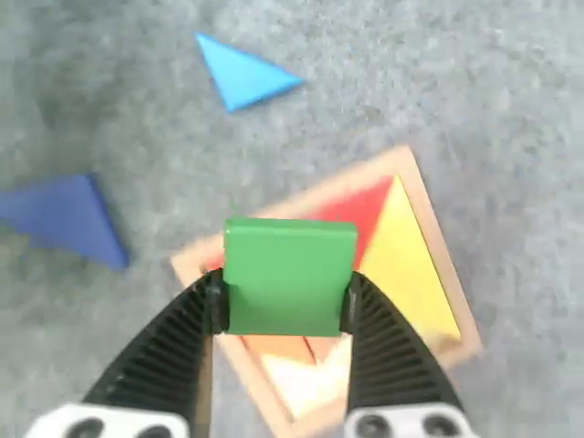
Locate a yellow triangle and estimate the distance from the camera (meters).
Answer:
(410, 265), 0.207 meters

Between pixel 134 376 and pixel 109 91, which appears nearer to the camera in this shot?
pixel 134 376

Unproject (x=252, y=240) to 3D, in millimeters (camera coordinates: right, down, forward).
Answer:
(-14, 6, 119)

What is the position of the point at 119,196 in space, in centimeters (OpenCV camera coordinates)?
(-8.2, -1.0, 18.7)

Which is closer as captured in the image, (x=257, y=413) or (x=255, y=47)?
(x=255, y=47)

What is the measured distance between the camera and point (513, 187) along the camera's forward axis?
0.708ft

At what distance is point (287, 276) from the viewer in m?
0.123

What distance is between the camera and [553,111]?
0.695ft

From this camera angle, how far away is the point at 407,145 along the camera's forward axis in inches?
7.98

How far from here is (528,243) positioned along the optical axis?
0.734ft

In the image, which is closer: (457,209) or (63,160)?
(63,160)

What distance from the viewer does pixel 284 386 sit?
0.714 ft

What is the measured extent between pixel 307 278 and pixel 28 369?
16.0 cm

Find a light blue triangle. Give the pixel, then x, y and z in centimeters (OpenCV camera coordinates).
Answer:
(245, 73), at (-2.4, -6.3, 17.9)

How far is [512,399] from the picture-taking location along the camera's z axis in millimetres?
243

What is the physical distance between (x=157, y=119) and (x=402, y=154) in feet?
0.381

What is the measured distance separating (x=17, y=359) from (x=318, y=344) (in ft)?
0.476

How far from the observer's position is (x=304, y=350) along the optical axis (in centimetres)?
21.2

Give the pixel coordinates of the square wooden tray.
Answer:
(435, 239)

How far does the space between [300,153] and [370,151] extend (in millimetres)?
34

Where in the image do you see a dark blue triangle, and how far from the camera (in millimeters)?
[65,215], 182 millimeters
